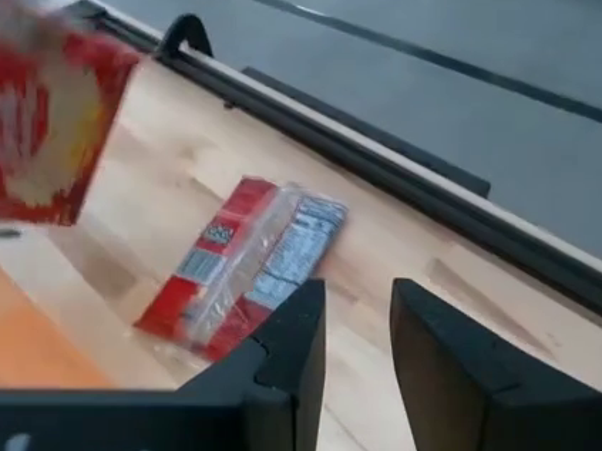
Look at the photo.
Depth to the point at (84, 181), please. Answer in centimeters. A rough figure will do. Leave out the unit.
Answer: 33
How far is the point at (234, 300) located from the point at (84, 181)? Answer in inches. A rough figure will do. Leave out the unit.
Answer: 5
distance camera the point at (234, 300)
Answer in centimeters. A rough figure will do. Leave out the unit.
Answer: 34
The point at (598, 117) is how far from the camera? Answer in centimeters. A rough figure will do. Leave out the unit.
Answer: 186
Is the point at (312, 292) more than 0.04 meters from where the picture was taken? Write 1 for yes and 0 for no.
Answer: 1
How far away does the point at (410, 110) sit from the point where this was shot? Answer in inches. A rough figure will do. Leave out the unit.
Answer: 79
